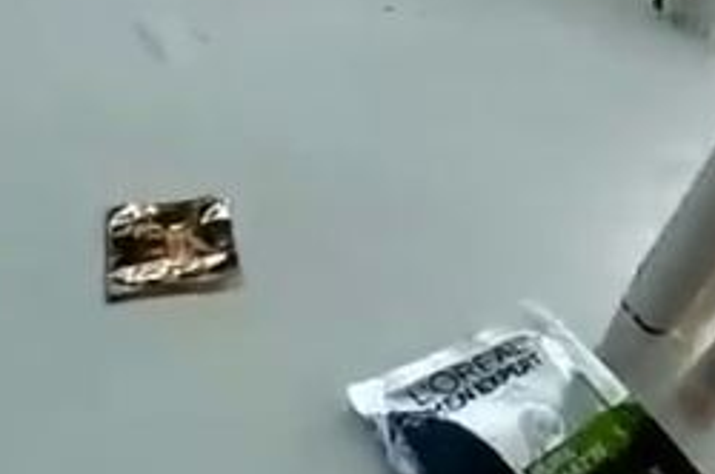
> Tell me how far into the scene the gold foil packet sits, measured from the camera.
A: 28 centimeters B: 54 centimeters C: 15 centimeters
A
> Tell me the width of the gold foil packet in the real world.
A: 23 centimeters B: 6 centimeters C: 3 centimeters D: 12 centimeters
B
